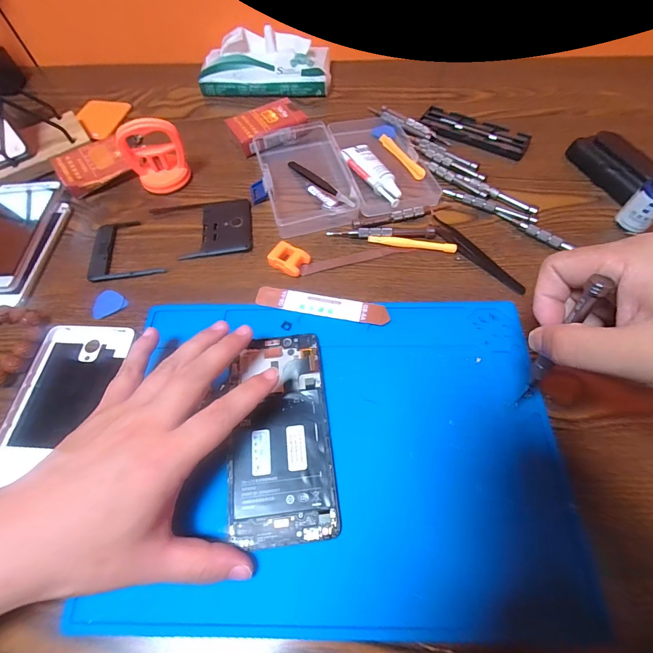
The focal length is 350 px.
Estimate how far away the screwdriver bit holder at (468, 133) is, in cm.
42.3
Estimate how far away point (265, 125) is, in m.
0.419
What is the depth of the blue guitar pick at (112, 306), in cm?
32.5
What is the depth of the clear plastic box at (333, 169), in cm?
39.3
